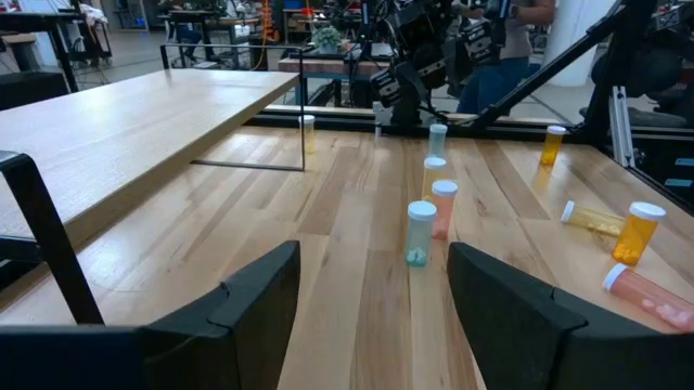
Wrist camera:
[request] camera frame is x right, y up, z backward. where is the pink bottle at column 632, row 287, in metres?
[reply] (0.254, -0.080, -0.311)
